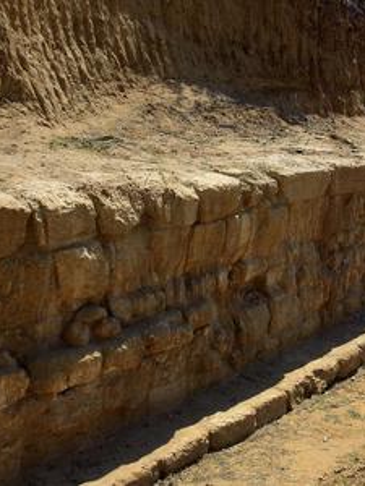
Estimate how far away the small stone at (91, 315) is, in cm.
608.2
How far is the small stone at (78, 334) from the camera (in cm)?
596.1
